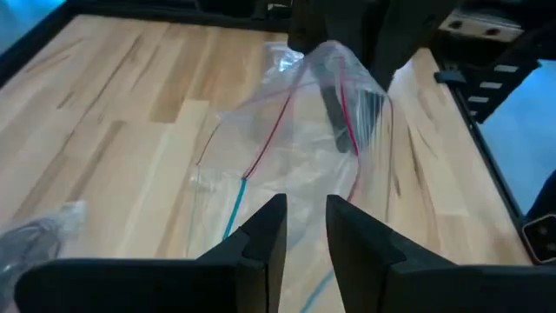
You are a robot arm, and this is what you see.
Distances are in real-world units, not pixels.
[request] How far is the point at (530, 221) from the point at (53, 169)?
[reply] 0.573m.
[request] If you measured from the camera, how much farther would the point at (205, 103) be than the point at (53, 169)?
[reply] 0.089m.
[request] how far is it the point at (205, 103) to the point at (277, 67)
[reply] 0.150m.
[request] whether the point at (203, 164) is farther from the viewer than the point at (253, 60)
(yes/no)
[reply] No.
